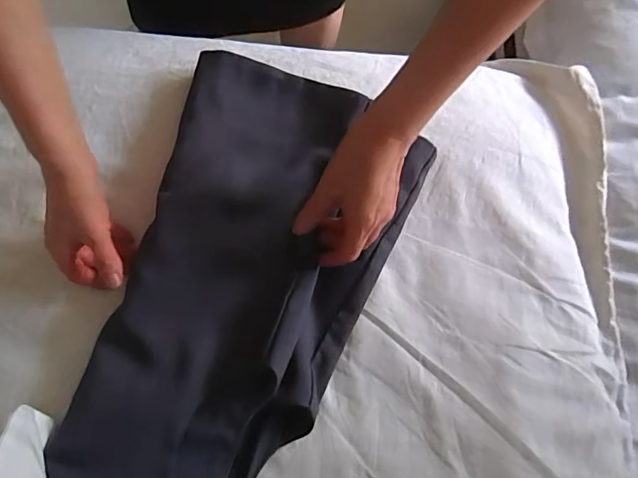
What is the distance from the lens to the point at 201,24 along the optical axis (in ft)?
2.129

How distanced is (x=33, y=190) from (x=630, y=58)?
681mm

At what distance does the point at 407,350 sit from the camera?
17.87 inches

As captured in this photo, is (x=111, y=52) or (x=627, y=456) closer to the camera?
(x=627, y=456)

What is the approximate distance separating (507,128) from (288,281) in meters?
0.301

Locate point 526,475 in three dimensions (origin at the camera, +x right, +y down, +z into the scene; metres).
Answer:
(0.171, 0.202, 0.425)

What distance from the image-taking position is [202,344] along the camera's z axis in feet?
1.326

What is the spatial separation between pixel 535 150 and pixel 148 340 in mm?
451

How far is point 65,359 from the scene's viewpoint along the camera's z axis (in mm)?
401

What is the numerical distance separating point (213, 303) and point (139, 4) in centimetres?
44.4

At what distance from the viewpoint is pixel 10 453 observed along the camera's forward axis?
0.280 m

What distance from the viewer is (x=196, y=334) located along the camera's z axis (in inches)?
15.97

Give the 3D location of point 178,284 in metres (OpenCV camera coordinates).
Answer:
(-0.132, 0.043, 0.412)

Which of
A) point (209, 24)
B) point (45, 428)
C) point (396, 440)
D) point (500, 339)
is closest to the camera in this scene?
point (45, 428)

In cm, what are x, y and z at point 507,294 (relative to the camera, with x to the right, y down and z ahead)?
(17.7, 5.5, 48.8)

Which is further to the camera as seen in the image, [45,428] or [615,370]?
[615,370]

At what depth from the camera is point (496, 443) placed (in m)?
0.430

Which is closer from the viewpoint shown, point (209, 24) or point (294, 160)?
point (294, 160)

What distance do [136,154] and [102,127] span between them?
4.9 cm

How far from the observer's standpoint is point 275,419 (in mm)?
389

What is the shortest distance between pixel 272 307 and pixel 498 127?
12.57 inches

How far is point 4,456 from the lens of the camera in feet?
0.902

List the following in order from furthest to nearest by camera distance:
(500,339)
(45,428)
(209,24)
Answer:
(209,24) → (500,339) → (45,428)
